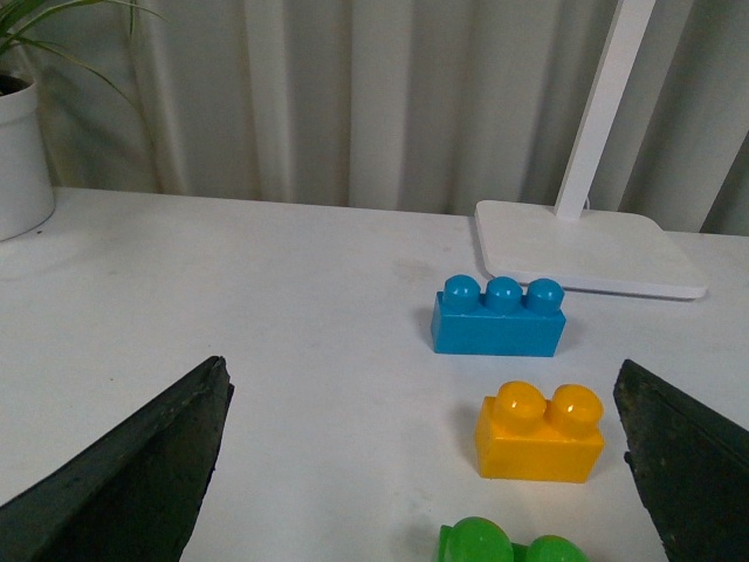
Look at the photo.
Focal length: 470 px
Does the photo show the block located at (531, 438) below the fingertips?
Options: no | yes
yes

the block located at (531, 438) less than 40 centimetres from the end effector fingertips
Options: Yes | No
Yes

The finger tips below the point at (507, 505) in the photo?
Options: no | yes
no

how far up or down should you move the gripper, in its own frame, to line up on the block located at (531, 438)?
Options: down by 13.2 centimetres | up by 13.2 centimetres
down by 13.2 centimetres

